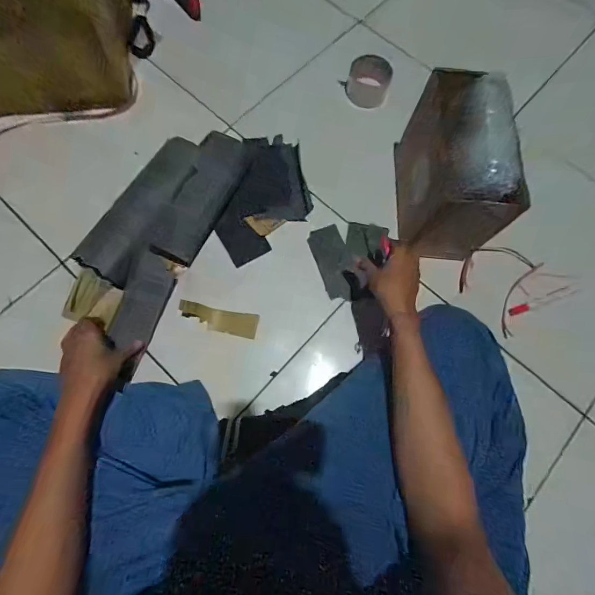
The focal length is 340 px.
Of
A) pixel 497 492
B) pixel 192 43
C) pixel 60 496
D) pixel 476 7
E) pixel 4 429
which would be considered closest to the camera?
pixel 60 496

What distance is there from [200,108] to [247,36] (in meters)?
0.192

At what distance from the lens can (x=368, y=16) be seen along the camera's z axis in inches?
28.70

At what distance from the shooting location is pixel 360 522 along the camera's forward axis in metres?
0.367

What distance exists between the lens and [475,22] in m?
0.680

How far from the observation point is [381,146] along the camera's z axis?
0.786 metres

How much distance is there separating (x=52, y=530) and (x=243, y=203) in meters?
0.498

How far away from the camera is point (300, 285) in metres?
0.598

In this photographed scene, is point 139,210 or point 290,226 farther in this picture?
point 290,226

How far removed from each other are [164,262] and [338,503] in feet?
1.424

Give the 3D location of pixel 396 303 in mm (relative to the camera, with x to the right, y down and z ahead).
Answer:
(125, 7, 436)

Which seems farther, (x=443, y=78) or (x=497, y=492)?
(x=443, y=78)

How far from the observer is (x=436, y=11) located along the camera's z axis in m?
0.695

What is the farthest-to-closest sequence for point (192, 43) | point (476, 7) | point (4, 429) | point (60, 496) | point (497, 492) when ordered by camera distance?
point (192, 43) → point (476, 7) → point (4, 429) → point (497, 492) → point (60, 496)

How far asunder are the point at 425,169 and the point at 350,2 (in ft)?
1.555

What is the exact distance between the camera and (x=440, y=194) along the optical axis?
500 mm

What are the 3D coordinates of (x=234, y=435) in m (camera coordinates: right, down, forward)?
(-0.085, 0.188, 0.469)

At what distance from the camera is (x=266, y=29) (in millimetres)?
741

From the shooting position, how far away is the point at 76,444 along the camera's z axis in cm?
38.5

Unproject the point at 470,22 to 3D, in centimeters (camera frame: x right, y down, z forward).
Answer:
(34.5, -54.8, 68.3)

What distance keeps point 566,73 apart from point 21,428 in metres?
1.380

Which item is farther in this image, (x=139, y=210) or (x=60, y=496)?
(x=139, y=210)

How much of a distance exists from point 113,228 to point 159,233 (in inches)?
2.72
